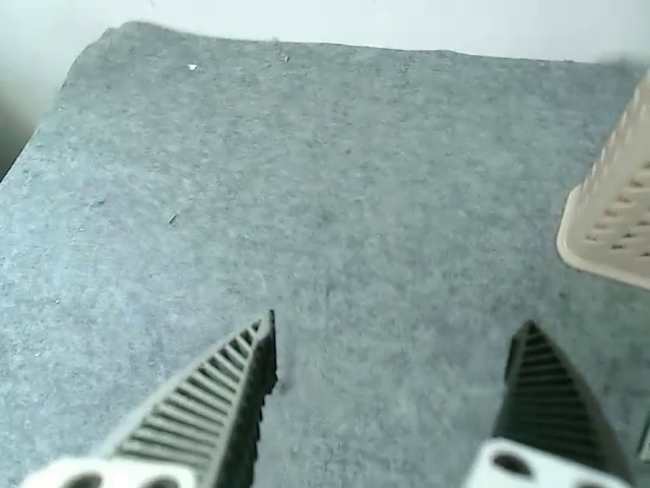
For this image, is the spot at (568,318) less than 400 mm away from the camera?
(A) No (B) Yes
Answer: B
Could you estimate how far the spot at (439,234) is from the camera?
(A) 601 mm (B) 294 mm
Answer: B
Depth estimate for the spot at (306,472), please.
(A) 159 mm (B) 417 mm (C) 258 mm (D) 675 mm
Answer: C
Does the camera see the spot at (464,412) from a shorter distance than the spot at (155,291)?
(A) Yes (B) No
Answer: A
